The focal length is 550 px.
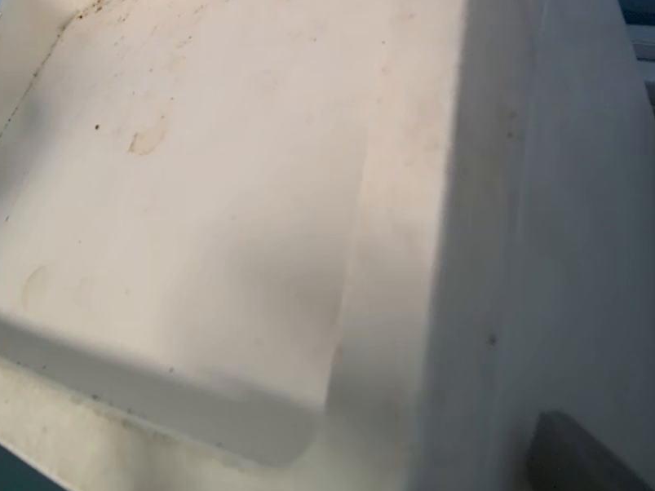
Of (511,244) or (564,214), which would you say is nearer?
(511,244)

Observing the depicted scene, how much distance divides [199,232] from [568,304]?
9.4cm

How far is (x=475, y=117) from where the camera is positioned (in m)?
0.10

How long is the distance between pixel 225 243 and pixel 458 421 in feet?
0.27

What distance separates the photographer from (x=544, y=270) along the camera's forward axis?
11.7 cm

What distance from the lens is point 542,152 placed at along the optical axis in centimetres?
11.7

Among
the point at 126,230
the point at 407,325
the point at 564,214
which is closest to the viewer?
the point at 407,325

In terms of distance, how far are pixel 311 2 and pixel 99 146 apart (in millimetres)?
101

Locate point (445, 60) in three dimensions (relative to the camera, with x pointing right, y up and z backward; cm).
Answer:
(2.0, 3.1, -9.8)

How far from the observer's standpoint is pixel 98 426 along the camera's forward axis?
11.8 centimetres

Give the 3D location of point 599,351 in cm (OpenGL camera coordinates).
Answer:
(5.9, -2.0, -13.9)

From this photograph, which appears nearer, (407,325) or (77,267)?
(407,325)

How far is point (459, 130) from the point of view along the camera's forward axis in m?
0.10

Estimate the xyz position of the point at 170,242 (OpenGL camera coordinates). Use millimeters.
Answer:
(-49, 1, -166)

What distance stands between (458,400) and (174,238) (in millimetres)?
103

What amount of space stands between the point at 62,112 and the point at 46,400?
0.15 meters

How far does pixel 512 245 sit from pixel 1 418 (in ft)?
0.42

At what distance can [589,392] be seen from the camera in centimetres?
13.2

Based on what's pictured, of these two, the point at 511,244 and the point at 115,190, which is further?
the point at 115,190

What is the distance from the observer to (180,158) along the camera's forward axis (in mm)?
176

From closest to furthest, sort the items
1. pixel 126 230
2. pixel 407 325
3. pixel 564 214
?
pixel 407 325 → pixel 564 214 → pixel 126 230

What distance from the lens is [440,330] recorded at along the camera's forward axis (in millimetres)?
89

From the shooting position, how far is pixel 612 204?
157 mm
